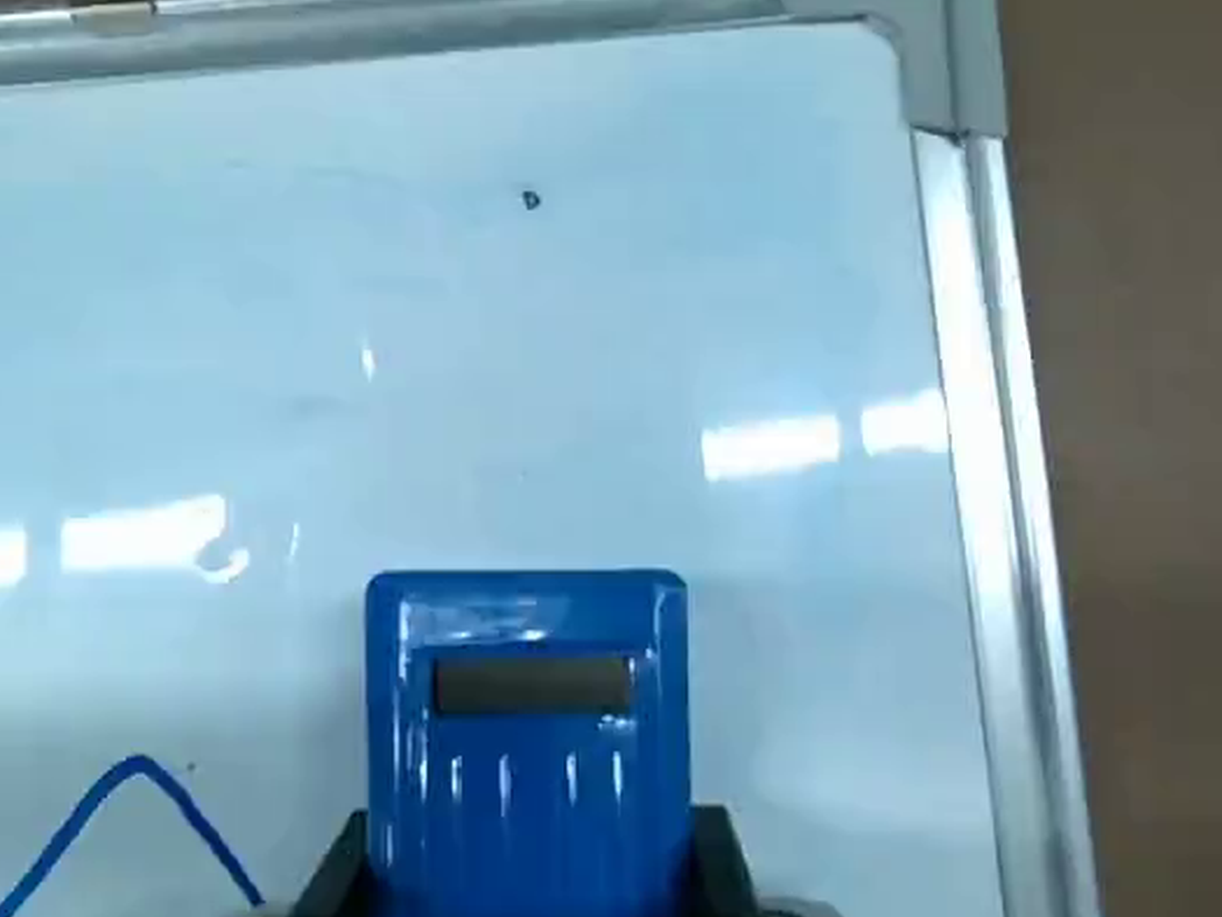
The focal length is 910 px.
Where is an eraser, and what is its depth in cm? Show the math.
Position in the image: (525, 775)
Edges: (367, 823), (693, 823)
Size in pixels = 693 − 367 = 326 px
Actual size ≈ 4.7 cm
Depth = focal length × actual size / size in pixels = 910 × 4.7 / 326 = 13.1 cm
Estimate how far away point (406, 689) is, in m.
0.130
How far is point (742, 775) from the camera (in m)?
0.165
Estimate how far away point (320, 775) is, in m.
0.169
